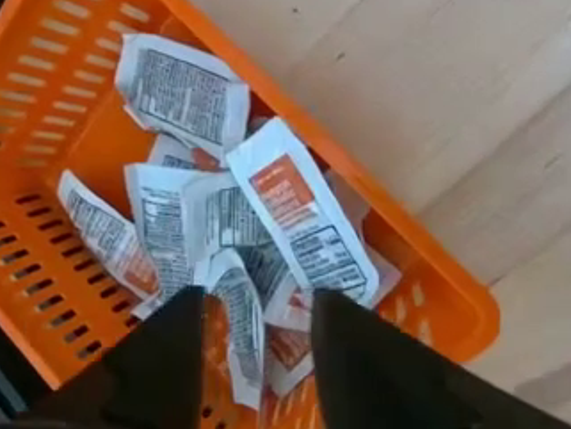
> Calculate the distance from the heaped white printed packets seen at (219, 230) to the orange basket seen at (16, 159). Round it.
3 in
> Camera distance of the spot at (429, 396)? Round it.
3 in
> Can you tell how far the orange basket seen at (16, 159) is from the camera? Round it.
8 in
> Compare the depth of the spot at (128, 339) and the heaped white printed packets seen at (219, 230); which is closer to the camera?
the spot at (128, 339)
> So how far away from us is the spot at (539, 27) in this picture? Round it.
7 in
